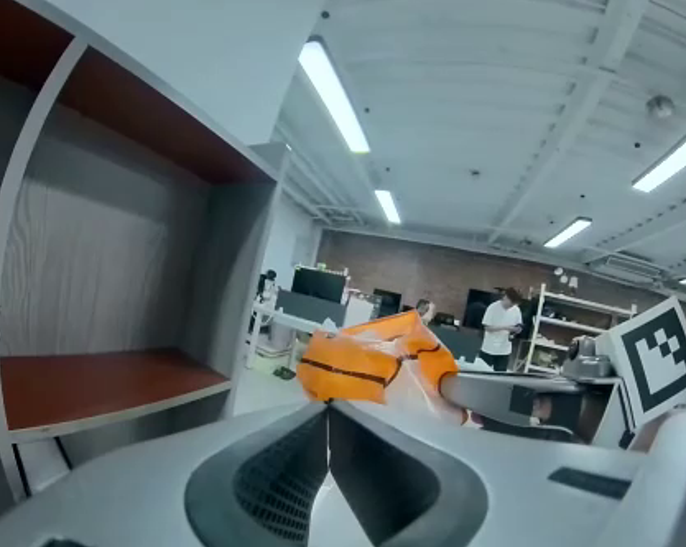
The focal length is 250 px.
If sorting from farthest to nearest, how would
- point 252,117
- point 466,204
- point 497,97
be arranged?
point 466,204 → point 497,97 → point 252,117

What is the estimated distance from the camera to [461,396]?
167mm

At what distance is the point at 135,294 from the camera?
0.266m

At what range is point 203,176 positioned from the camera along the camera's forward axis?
1.052 feet

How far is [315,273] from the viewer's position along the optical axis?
261.3 cm

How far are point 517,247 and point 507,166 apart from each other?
2.158 meters

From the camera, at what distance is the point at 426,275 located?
4428 mm

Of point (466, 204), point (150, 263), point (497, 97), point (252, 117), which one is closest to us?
point (150, 263)

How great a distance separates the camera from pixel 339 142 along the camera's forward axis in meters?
2.738

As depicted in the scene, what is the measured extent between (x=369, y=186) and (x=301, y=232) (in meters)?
1.931

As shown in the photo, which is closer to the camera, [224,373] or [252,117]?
[224,373]

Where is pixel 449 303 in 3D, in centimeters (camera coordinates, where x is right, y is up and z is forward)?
(191.9, -53.1, 426.7)

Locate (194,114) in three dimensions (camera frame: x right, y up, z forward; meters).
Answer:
(-0.133, 0.146, 0.180)

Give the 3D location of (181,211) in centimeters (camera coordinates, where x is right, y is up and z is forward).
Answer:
(-23.1, 9.1, 31.1)

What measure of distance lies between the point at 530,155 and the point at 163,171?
305.9 centimetres

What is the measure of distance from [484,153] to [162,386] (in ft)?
10.113

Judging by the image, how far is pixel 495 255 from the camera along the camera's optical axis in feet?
13.596

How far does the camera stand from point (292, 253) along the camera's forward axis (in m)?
4.719

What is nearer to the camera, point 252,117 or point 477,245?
point 252,117

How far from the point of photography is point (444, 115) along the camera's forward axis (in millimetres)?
1988

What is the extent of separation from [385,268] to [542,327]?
2.997m

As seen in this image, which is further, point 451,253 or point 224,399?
point 451,253

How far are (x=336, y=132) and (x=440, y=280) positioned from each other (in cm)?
307.8
